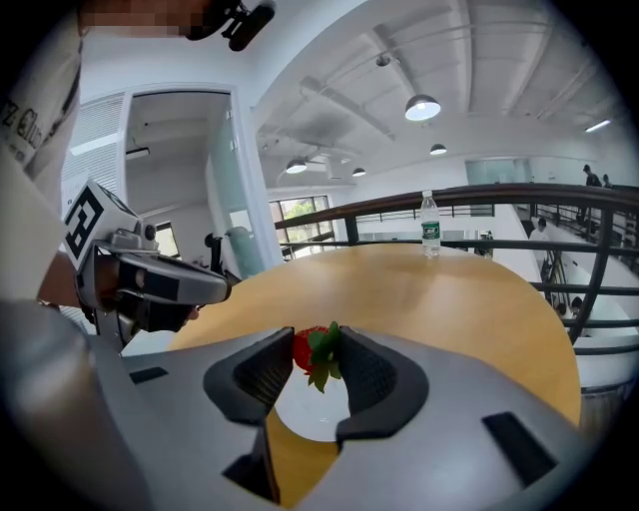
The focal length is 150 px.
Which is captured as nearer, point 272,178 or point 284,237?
point 272,178

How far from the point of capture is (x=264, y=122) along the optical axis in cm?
134.7

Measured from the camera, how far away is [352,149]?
530.1cm

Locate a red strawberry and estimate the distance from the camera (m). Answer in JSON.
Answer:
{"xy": [305, 348], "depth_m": 0.097}

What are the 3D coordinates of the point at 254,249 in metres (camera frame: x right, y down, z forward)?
(-0.609, -0.026, 1.353)

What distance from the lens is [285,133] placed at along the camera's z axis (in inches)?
137.01

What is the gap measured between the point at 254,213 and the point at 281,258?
0.484m

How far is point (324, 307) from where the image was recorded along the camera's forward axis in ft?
1.145

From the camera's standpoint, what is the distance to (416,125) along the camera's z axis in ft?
12.741

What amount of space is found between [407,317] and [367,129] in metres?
6.020

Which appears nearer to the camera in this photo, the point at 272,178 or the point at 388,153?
the point at 272,178

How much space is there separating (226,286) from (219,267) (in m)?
2.188

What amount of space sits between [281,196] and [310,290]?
517.2 cm

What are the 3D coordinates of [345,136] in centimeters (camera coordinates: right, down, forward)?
(94.8, -400.7, 440.3)

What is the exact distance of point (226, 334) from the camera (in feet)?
1.011

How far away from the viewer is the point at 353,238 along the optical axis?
89.7 cm

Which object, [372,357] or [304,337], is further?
[304,337]

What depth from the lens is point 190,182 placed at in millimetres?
2746
